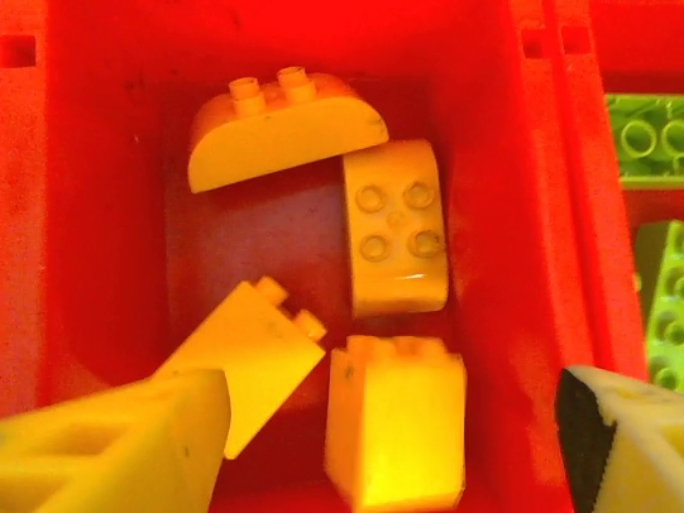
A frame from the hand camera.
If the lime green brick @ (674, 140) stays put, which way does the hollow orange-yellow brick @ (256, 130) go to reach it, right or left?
right
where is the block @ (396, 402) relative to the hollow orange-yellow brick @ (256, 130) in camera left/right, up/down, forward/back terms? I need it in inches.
right: 1.6, then down: 3.1, then back: 0.3
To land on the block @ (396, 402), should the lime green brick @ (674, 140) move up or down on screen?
down
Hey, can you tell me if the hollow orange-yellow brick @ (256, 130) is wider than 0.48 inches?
Yes
